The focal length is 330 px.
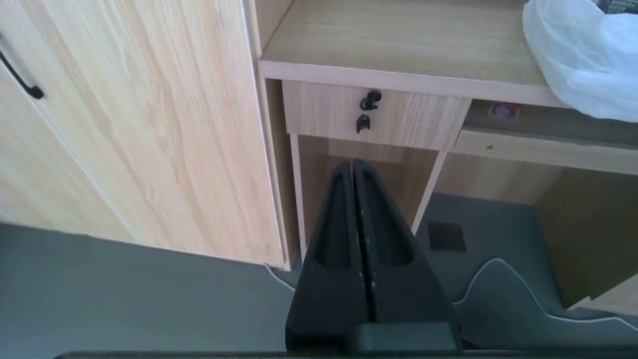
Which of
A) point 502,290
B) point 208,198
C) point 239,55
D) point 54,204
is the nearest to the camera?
point 239,55

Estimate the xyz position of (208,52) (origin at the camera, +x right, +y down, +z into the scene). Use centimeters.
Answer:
(-16.1, -19.6, 47.5)

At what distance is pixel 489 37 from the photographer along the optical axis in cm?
54.0

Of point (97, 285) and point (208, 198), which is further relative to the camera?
point (97, 285)

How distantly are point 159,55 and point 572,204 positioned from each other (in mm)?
1128

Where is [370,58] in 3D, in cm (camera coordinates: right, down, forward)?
(7.9, -19.3, 49.1)

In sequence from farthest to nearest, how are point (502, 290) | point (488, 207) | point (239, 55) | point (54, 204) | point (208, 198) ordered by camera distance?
point (488, 207) → point (502, 290) → point (54, 204) → point (208, 198) → point (239, 55)

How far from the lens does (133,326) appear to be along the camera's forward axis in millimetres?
875

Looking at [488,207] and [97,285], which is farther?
[488,207]

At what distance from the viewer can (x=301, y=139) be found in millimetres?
630

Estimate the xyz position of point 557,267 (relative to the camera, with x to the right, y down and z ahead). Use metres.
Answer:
(0.739, 0.255, 0.988)

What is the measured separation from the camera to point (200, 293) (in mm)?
935

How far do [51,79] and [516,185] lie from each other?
1282mm

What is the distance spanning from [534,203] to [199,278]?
3.763ft

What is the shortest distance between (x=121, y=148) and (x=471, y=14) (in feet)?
2.378

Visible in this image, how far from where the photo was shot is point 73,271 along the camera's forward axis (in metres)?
0.969

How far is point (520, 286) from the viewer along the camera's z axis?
0.977 m

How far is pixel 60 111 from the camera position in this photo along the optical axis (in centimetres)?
60.0

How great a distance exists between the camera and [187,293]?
3.063ft

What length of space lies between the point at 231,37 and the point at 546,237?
3.680ft

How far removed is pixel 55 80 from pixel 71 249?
0.686m

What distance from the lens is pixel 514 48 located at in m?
0.517

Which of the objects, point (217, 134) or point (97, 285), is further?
point (97, 285)
